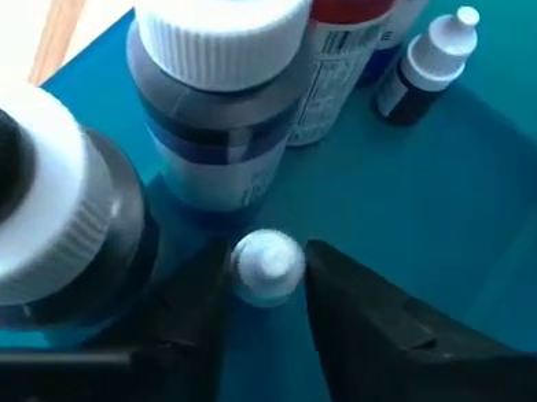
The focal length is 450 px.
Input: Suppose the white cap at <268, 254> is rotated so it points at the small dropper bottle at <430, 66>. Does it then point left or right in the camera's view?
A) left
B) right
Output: B) right
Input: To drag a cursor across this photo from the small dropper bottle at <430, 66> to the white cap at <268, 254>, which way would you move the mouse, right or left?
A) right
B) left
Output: B) left
